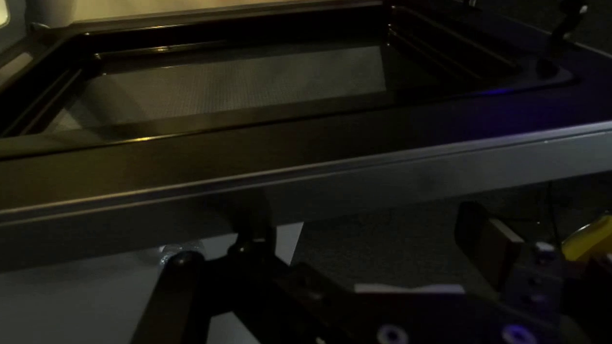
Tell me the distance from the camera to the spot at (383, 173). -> 4.6 inches
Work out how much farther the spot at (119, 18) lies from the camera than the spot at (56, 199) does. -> 7.6 inches
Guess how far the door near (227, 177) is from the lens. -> 4.3 inches
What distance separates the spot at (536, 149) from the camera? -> 5.0 inches
